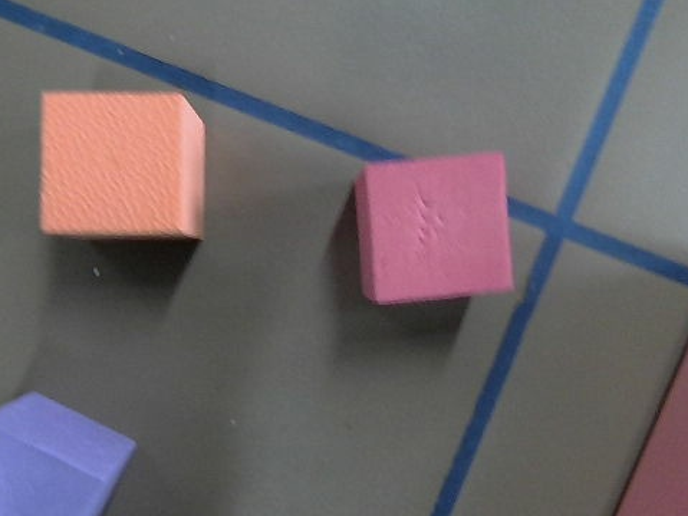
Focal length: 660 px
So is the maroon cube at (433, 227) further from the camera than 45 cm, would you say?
no
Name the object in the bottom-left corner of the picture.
a purple block
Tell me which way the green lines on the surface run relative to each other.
The lines are blue, and they cross.
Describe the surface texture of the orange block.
wrinkled, leathery ridges
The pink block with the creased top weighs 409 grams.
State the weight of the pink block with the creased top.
409 grams
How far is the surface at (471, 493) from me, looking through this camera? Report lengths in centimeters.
34.9
